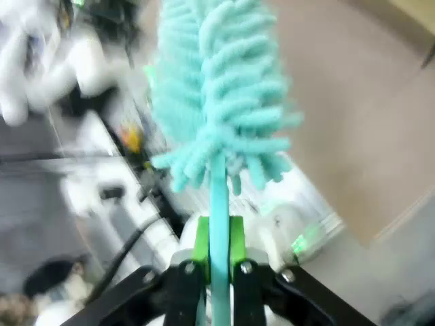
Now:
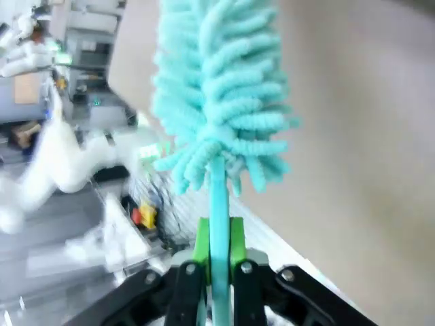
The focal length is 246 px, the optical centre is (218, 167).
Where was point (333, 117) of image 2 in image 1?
[322, 63]
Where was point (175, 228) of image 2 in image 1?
[157, 147]
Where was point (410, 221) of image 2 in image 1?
[362, 134]
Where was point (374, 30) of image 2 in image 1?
[359, 24]
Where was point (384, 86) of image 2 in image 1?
[356, 54]
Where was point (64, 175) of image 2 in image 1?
[87, 68]
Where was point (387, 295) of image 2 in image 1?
[343, 188]
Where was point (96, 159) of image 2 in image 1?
[113, 65]
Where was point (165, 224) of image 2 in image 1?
[147, 143]
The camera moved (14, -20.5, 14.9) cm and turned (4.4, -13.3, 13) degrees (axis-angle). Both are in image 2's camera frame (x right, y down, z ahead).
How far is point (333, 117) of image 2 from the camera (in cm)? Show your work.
Match in image 1: (322, 63)
Lens distortion: too large to triangulate
Depth by eye ≈ 33.8 cm
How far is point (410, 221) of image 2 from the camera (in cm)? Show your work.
Match in image 1: (362, 134)
Lens distortion: too large to triangulate
Depth by eye ≈ 27.0 cm
